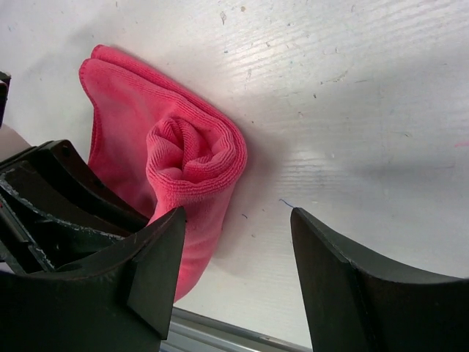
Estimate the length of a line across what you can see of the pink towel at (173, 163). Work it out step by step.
Actual span ≈ 18.3 cm
Edge pixels: (99, 46), (219, 235)
Apparent span = √((219 - 99)² + (235 - 46)²) = 224 px
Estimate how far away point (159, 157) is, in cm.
18.8
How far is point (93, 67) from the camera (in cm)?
23.3
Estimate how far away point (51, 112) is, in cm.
33.3
